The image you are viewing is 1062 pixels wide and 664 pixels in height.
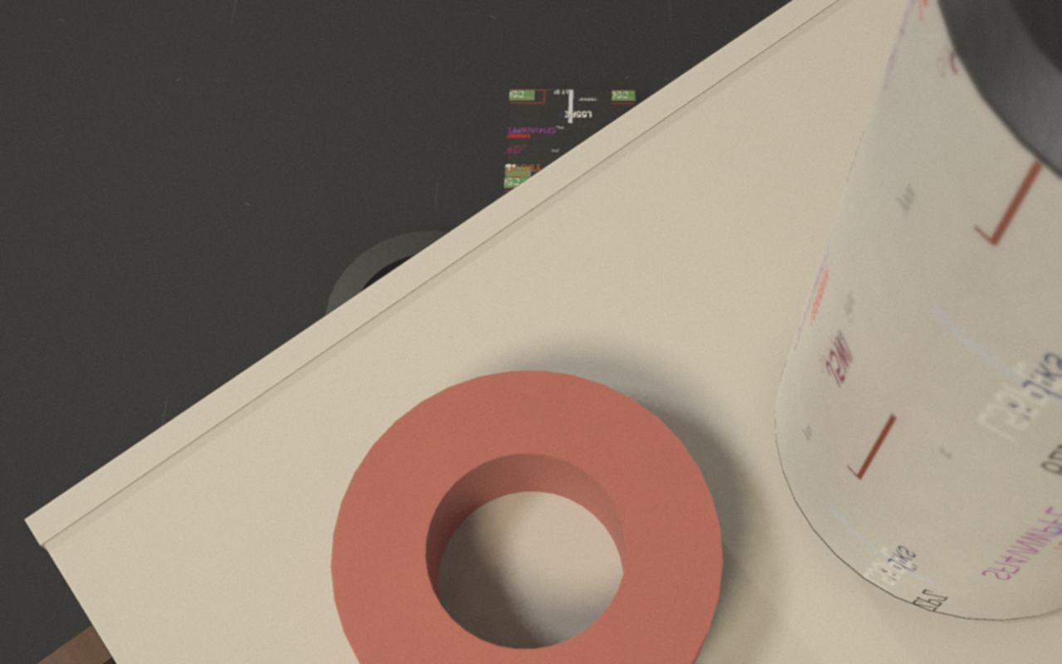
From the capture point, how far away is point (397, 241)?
66.7cm

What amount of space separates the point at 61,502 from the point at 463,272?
0.279 ft

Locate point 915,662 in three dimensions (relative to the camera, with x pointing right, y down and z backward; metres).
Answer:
(0.064, 0.055, -0.204)

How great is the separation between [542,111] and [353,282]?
14.6 centimetres

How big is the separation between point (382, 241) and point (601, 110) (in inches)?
5.68

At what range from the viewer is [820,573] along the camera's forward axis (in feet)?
0.693

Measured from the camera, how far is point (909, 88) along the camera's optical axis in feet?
0.417

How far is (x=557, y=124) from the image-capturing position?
0.691 meters

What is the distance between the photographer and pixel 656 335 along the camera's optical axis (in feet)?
0.764

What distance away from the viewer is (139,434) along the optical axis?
64.9cm

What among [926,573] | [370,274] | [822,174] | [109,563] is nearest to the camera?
[926,573]

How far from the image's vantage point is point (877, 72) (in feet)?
0.846

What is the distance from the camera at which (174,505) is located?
0.222m

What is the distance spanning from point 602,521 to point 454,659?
40mm

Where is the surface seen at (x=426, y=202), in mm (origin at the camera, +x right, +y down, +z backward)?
(-60, -74, -706)

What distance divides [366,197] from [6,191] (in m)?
0.213

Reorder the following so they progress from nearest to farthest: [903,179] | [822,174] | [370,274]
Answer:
[903,179]
[822,174]
[370,274]

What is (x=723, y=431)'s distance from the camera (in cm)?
22.4

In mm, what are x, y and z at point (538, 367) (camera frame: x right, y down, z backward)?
(1, 7, -231)

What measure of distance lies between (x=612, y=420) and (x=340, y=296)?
464 millimetres

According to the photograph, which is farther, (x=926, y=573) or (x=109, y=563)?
(x=109, y=563)

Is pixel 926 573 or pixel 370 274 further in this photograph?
pixel 370 274

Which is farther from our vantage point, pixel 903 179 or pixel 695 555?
pixel 695 555
